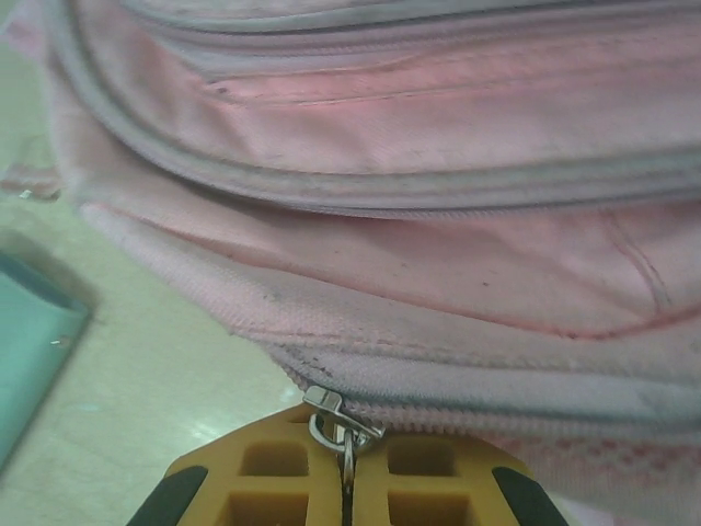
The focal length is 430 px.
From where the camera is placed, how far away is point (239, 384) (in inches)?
7.40

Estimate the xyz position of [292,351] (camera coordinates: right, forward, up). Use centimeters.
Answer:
(-1.0, 7.3, -1.5)

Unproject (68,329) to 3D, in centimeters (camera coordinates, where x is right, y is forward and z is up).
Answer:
(-13.6, 20.2, -3.2)

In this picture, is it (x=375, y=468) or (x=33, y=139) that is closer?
(x=375, y=468)

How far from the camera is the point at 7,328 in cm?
19.7

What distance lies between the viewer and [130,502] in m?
0.19

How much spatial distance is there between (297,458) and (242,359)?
0.406ft

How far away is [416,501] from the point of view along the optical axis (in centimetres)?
5.9

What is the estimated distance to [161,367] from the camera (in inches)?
7.81

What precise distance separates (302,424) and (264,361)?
11.4 cm

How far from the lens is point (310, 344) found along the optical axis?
7.2 cm

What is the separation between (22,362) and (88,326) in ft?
0.10

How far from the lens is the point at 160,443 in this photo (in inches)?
7.59

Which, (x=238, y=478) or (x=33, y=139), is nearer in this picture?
(x=238, y=478)

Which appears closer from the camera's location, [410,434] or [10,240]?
[410,434]

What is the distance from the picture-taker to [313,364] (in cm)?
7.1

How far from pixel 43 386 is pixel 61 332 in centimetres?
2.9

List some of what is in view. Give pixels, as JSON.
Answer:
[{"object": "backpack", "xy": [438, 252]}]
